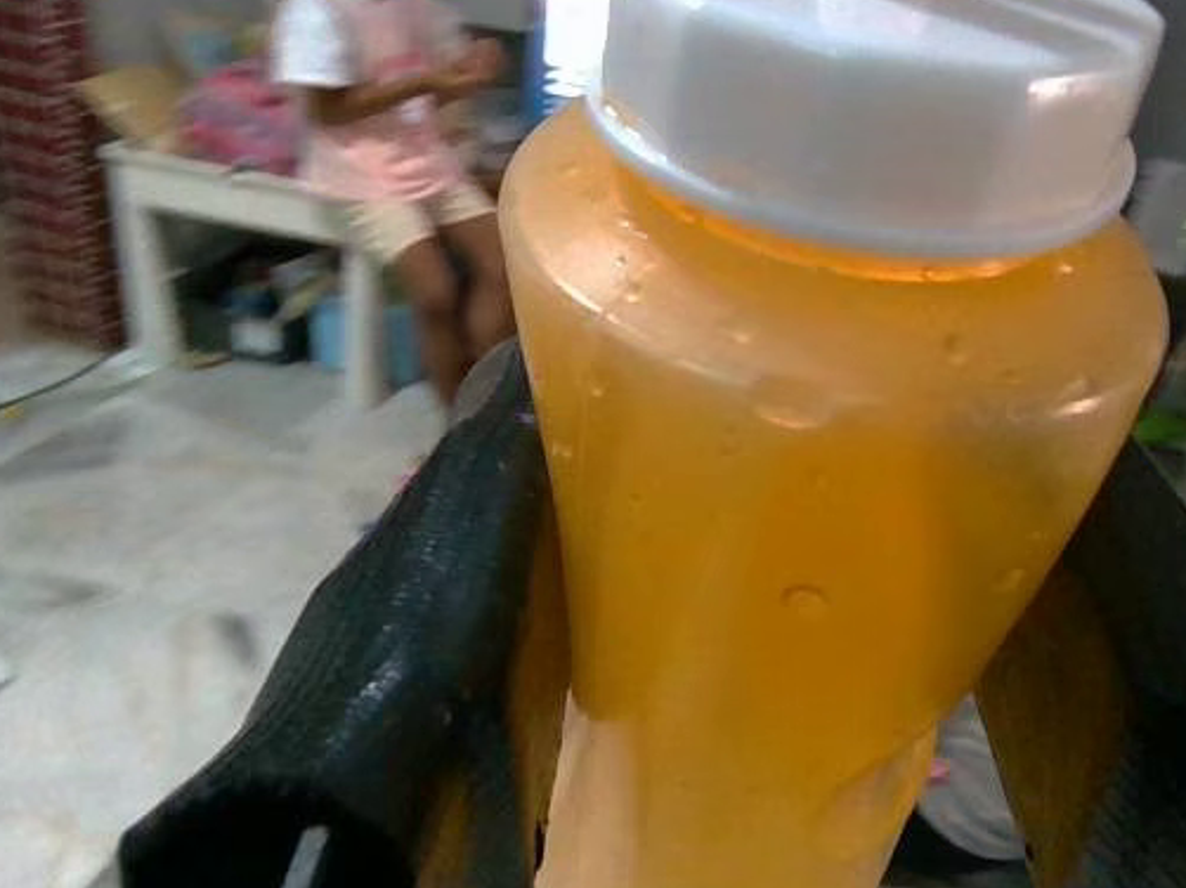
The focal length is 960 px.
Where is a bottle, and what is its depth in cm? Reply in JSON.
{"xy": [839, 301], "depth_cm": 5.6}
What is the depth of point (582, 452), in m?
0.063
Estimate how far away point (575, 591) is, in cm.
7.0
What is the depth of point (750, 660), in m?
0.067
